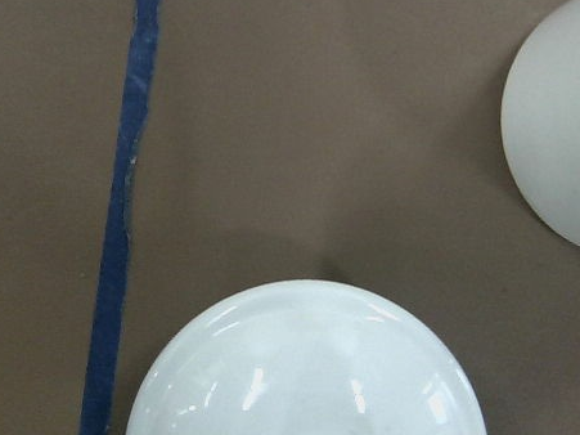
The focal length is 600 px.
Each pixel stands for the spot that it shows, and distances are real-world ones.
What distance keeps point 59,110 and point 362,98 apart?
0.107 metres

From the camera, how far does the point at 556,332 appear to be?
8.73 inches

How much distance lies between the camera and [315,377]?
0.567 feet

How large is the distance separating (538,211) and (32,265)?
7.01 inches

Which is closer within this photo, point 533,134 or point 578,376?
point 533,134

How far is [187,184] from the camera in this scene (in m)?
0.209

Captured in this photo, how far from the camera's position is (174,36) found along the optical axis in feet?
0.683

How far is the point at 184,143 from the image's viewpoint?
0.686 ft

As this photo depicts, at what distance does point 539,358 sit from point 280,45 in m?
0.147

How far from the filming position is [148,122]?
20.8 centimetres

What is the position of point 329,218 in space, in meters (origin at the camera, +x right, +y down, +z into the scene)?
(0.014, 0.000, 0.214)

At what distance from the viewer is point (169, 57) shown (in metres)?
0.208

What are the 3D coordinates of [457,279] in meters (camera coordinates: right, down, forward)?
(0.060, 0.022, 0.218)

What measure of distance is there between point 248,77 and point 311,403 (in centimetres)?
11.2

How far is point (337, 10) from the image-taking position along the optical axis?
21.4 cm

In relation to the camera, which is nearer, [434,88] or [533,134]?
[533,134]

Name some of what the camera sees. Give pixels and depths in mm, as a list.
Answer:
- lid (304,394): 172 mm
